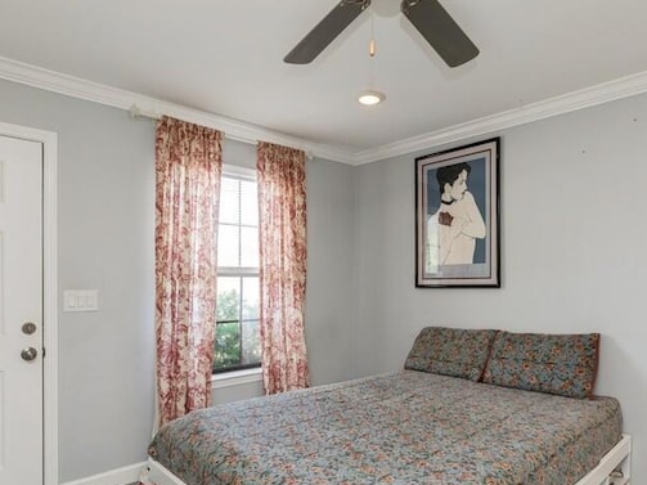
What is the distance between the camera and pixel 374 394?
9.22 feet

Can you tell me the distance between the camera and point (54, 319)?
111 inches

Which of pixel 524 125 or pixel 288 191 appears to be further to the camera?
pixel 288 191

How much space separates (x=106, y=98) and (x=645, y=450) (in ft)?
12.9

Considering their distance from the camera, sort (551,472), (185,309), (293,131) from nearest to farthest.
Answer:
1. (551,472)
2. (185,309)
3. (293,131)

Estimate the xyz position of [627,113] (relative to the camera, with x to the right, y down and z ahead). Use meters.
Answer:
(1.88, -0.80, 2.77)

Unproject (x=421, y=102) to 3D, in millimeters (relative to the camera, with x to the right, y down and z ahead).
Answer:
(676, -963, 3159)

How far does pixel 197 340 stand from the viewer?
10.8 ft

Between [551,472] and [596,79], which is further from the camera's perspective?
[596,79]

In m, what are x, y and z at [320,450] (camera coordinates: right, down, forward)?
(-0.01, 0.86, 1.88)

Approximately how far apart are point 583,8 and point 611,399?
218 centimetres

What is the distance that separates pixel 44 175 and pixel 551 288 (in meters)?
3.30

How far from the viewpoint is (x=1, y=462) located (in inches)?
104

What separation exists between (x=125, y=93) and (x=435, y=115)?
6.99ft

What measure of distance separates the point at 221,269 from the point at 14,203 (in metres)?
1.39

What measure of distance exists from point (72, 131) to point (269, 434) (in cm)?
220

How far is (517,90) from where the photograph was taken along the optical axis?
2920mm

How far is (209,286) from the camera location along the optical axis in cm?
336

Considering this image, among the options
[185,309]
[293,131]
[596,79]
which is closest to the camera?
[596,79]

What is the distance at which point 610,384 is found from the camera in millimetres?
2752

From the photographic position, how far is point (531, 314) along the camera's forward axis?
316 centimetres

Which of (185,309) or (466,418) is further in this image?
(185,309)

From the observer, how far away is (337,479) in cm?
162
